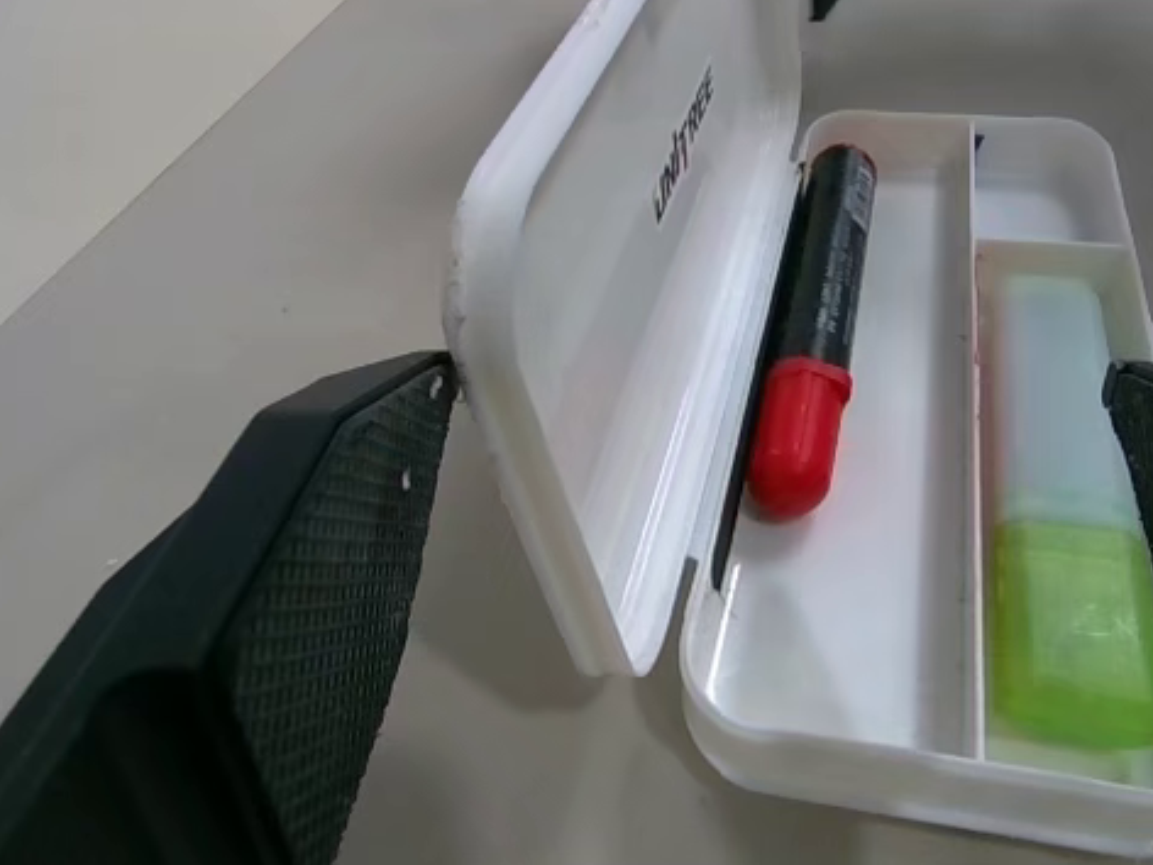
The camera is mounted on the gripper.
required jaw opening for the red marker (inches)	0.6
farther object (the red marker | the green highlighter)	red marker
